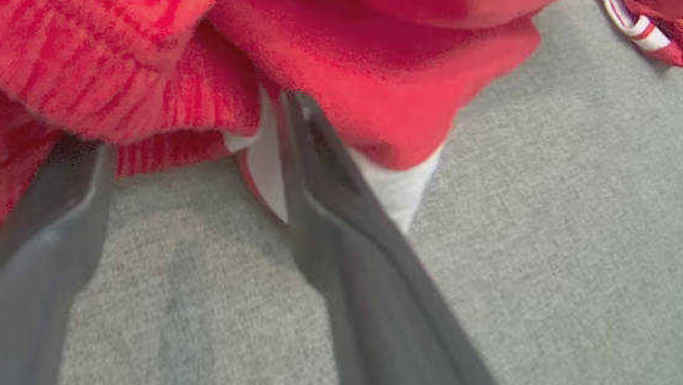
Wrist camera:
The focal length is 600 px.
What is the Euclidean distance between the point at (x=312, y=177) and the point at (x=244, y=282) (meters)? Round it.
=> approximately 0.06 m
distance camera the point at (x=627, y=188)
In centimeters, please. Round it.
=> approximately 26 cm
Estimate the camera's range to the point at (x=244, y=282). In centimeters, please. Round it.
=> approximately 15 cm
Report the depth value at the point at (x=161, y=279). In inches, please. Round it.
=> approximately 5 in
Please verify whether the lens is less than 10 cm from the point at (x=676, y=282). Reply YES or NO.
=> NO
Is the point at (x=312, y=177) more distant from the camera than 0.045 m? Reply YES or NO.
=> YES
